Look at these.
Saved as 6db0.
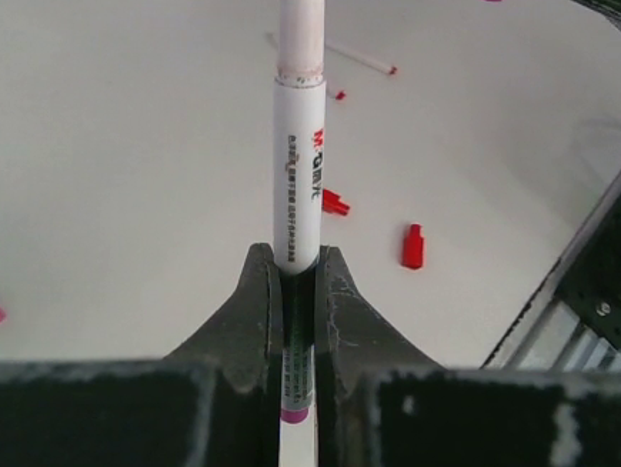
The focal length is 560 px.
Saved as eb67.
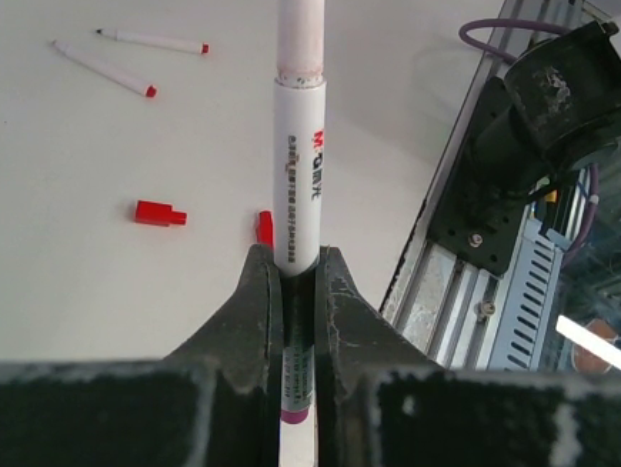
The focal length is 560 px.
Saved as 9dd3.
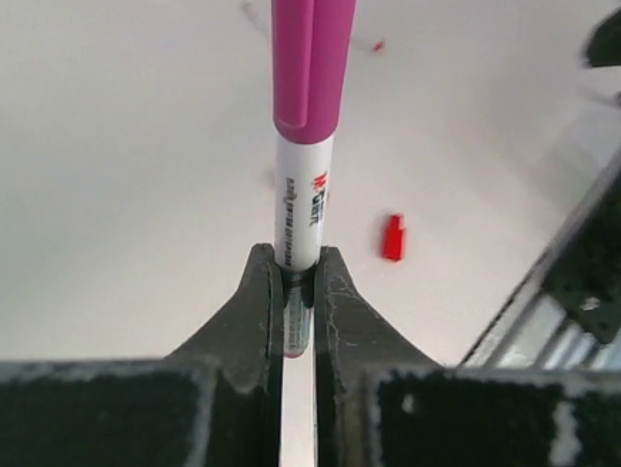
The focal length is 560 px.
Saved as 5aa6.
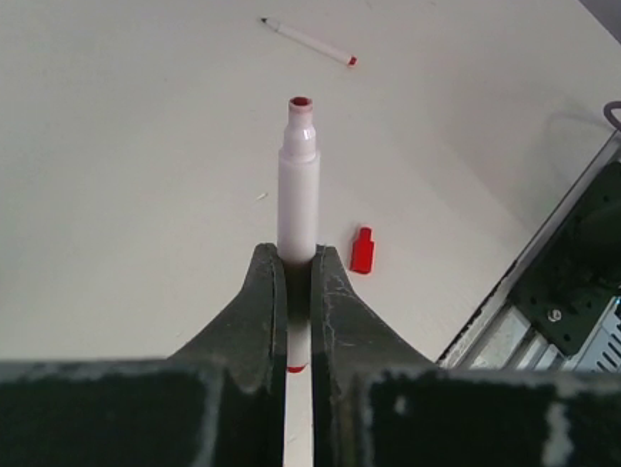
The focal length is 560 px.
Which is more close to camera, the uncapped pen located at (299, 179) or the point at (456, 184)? the uncapped pen located at (299, 179)
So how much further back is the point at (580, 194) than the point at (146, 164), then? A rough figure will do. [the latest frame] 5 inches
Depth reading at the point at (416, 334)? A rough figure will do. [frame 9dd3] 16 inches
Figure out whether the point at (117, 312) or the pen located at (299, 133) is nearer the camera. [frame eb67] the pen located at (299, 133)
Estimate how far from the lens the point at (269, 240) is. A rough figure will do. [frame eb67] 15 inches
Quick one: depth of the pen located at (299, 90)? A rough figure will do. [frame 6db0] 4 inches
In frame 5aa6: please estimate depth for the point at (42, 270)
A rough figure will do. 14 inches
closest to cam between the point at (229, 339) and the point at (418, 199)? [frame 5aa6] the point at (229, 339)
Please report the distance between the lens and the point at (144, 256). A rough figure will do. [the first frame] 15 inches
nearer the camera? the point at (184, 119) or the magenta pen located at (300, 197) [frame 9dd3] the magenta pen located at (300, 197)
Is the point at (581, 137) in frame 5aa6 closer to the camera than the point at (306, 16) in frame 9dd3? nope
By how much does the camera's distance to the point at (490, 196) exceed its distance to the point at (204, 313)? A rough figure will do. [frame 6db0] 4 inches
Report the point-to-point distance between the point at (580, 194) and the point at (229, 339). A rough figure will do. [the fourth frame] 20 inches
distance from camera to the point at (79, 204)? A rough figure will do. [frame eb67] 14 inches
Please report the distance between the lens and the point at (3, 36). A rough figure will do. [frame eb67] 15 inches
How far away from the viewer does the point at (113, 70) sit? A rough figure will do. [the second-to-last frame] 15 inches
